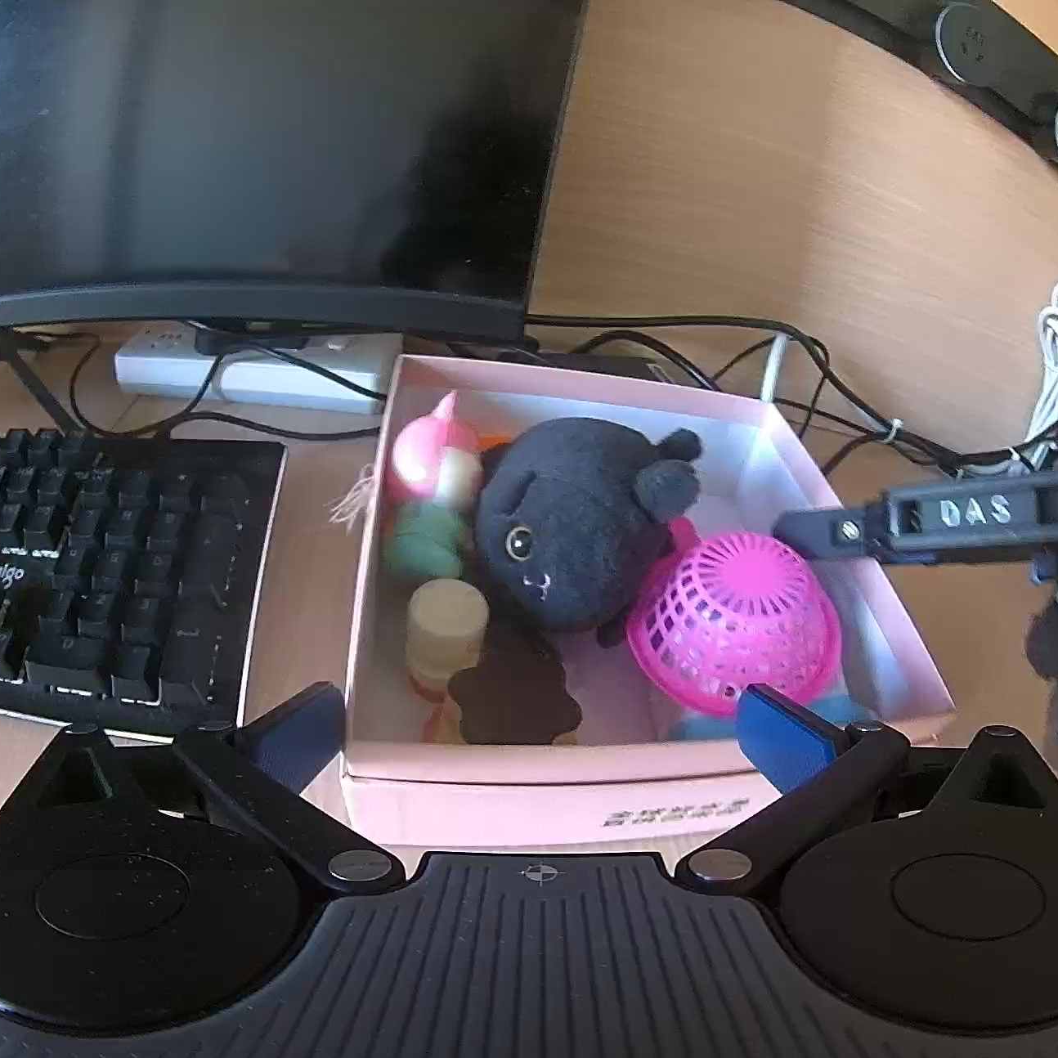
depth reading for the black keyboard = 17.8 cm
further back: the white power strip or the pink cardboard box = the white power strip
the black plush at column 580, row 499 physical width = 6.4 cm
